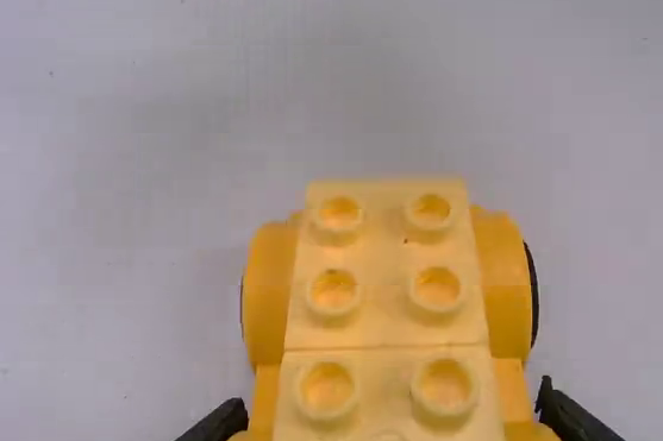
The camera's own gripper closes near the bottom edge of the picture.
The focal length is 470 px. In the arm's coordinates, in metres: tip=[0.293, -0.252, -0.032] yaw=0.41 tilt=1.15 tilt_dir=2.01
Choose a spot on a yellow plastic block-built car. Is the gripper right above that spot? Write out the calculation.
Yellow plastic block-built car: pixel (387, 396)
Spot straight below the gripper: (393, 420)
Offset right in the picture ≈ 0.002 m
Offset up in the picture ≈ -0.008 m (as if seen from straight overhead; perspective puts the point's pixel above the landing spot)
Picture right, in the arm's axes = (cos(yaw), sin(yaw)) = (cos(0.41), sin(0.41)) = (0.917, 0.399)
Picture up, in the arm's axes = (-sin(yaw), cos(yaw)) = (-0.399, 0.917)
Move = offset right · picture right + offset up · picture up = 0.002 · (0.917, 0.399) + (-0.008) · (-0.399, 0.917) = (0.005, -0.007) m
Goal = tip + move = (0.293, -0.252) + (0.005, -0.007) = (0.298, -0.259) m
Length of the move = √(0.005² + (-0.007)²) = 0.009 m
Lined up (within 0.02 m)? 0.009 < 0.02, so yes
